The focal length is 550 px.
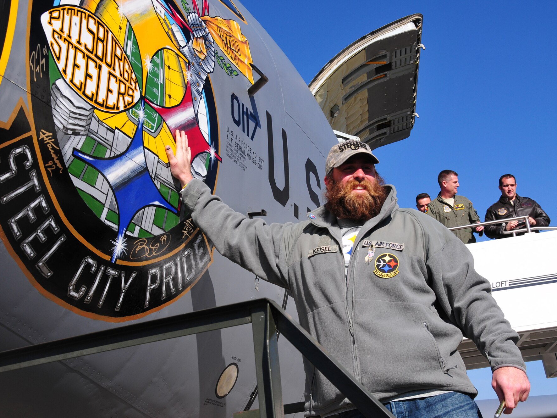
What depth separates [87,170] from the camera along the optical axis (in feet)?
7.42

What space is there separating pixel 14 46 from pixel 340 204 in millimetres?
1590

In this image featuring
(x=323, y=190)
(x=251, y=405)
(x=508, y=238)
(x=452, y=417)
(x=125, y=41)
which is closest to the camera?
(x=452, y=417)

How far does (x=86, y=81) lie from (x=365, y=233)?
1406mm

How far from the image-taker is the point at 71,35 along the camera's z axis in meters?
2.27

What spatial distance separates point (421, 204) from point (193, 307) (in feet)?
21.5

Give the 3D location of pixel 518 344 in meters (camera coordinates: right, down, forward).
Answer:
(3.38, 1.91, 7.71)

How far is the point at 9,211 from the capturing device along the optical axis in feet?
6.33

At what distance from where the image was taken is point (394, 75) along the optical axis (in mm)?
9890

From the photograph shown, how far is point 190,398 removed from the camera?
2752mm

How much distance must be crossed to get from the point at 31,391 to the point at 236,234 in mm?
1132

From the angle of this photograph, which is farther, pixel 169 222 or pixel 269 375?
pixel 169 222

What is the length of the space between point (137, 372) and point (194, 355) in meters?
0.36

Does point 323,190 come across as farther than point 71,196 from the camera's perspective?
Yes

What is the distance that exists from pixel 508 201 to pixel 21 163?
6.93 metres

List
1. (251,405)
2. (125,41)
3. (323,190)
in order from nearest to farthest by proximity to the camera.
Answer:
1. (125,41)
2. (251,405)
3. (323,190)

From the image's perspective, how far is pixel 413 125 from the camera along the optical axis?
1144 centimetres

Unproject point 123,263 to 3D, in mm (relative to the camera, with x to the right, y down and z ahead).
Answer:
(-676, 236, 2382)

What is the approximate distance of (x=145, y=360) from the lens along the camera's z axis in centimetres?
250

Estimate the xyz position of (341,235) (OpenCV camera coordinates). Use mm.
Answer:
(305, 129, 2644)

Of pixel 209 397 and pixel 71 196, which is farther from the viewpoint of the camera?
pixel 209 397

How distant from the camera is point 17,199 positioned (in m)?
1.96

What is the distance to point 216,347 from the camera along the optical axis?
2929mm
